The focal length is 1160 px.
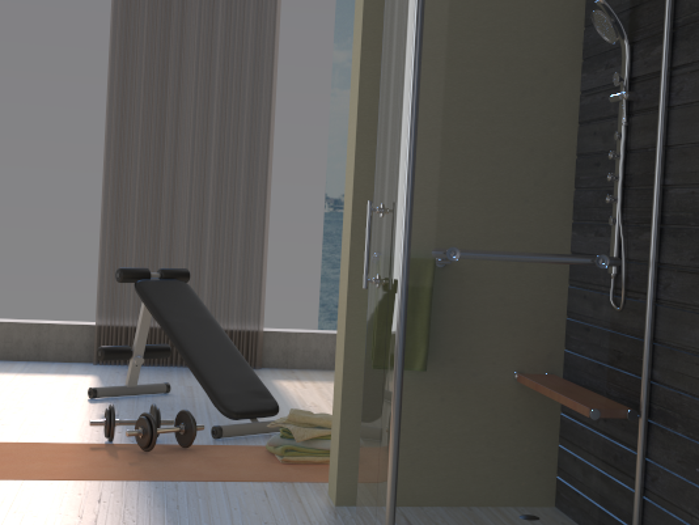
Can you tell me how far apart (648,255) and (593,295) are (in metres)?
0.22

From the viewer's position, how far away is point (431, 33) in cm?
355

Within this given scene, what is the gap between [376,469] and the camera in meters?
3.81

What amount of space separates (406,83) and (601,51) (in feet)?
2.07

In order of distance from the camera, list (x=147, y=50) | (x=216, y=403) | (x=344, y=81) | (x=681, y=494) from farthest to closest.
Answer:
(x=344, y=81)
(x=147, y=50)
(x=216, y=403)
(x=681, y=494)

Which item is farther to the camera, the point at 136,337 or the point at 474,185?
the point at 136,337

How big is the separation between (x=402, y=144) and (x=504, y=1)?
54 centimetres

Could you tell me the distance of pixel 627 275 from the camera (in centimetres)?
369

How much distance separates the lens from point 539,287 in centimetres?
364

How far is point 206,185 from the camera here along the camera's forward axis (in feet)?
26.1

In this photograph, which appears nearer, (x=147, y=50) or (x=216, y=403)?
(x=216, y=403)

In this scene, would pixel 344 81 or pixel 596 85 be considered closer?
pixel 596 85

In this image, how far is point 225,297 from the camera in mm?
8014

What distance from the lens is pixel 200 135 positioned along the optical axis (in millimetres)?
7945

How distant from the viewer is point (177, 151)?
7935 millimetres

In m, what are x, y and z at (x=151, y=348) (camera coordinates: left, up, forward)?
(1.13, -0.49, 6.70)

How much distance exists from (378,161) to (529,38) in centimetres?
72

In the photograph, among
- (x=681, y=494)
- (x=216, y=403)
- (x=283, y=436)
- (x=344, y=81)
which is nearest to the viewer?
(x=681, y=494)

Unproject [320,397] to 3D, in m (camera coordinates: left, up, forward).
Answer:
(0.17, -0.81, 7.01)

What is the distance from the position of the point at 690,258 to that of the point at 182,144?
16.4 ft

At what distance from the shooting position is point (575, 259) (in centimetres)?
366

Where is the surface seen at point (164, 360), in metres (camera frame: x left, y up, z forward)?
(1.25, -0.67, 7.98)

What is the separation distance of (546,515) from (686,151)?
1232mm
